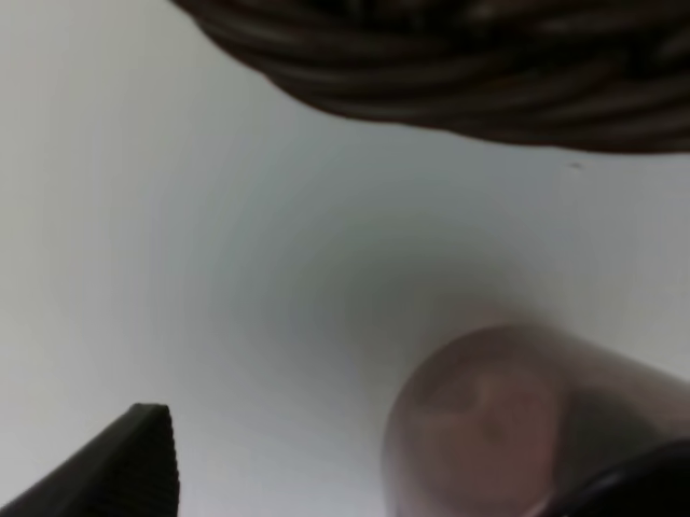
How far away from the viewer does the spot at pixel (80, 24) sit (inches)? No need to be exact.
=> Maybe 6 in.
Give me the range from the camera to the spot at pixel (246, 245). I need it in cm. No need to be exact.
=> Its depth is about 16 cm.
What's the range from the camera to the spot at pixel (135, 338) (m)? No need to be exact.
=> Looks like 0.16 m.
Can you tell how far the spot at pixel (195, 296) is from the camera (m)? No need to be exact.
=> Looks like 0.16 m.
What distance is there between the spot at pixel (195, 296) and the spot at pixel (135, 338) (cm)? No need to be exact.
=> 2 cm or so.
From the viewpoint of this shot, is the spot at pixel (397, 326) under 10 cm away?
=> No
